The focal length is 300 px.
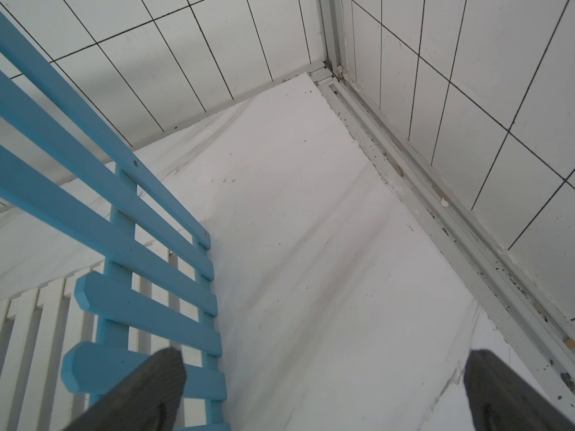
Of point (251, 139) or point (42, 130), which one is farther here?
point (251, 139)

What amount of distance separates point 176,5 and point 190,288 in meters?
0.357

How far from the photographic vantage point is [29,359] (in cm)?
36.1

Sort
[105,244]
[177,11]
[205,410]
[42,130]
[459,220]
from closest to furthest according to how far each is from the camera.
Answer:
[42,130]
[105,244]
[205,410]
[459,220]
[177,11]

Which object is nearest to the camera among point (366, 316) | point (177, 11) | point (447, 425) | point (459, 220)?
point (447, 425)

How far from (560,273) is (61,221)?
387 millimetres

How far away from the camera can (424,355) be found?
10.14 inches

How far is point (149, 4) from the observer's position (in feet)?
1.323

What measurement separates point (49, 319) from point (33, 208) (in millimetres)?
270

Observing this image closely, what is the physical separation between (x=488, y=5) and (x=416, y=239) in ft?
0.677

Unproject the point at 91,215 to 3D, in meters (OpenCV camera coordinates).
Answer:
(-0.115, -0.001, 0.196)

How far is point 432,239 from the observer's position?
317 mm

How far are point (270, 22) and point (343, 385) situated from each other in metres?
0.473

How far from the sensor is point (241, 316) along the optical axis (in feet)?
1.063

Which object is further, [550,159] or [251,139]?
[251,139]

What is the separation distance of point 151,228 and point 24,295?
0.842ft

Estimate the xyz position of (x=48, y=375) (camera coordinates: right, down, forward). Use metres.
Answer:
(-0.233, 0.146, 0.338)

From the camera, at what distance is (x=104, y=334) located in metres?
0.187

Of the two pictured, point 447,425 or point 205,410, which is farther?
point 205,410

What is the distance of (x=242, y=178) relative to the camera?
418mm

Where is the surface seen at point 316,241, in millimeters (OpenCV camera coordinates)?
(35, 28, 341)

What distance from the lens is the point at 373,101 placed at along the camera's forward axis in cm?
47.5

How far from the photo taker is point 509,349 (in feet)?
0.789
